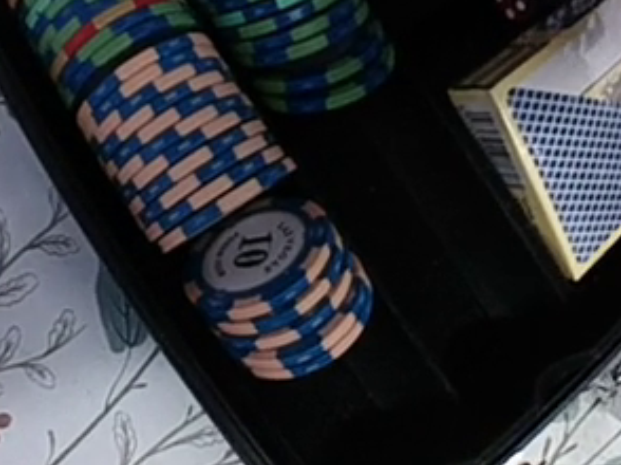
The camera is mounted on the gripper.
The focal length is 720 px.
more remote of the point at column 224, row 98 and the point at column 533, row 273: the point at column 533, row 273
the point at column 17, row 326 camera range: 18 centimetres
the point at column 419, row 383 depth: 19 centimetres
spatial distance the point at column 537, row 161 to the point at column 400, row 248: 4 centimetres
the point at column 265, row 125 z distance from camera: 18 centimetres
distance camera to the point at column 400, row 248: 19 centimetres
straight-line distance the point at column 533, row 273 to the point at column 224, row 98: 10 centimetres
